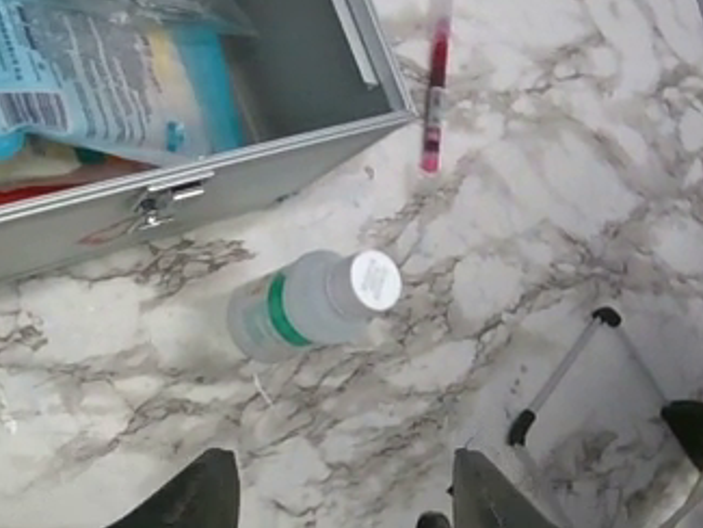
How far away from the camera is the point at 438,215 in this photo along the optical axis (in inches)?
21.98

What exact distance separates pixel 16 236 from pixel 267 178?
12.3 cm

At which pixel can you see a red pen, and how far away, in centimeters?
[433,81], 58.4 centimeters

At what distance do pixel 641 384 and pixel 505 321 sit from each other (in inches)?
5.77

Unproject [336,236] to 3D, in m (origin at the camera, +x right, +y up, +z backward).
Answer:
(-0.009, 0.015, -0.506)

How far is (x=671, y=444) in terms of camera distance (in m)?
0.638

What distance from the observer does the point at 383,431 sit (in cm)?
48.7

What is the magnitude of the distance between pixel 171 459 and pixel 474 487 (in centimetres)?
31.3

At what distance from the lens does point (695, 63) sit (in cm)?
80.3

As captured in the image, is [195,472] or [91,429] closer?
[195,472]

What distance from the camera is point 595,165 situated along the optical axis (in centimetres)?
67.2

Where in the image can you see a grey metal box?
[11,252]

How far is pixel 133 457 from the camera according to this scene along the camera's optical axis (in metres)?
0.400

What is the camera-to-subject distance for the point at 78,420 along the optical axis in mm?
391

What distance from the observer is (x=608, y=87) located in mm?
709

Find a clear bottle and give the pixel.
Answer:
[301, 304]

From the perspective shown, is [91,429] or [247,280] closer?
[91,429]

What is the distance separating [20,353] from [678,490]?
486 millimetres

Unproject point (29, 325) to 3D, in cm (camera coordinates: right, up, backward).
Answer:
(-14.7, -2.9, -39.1)
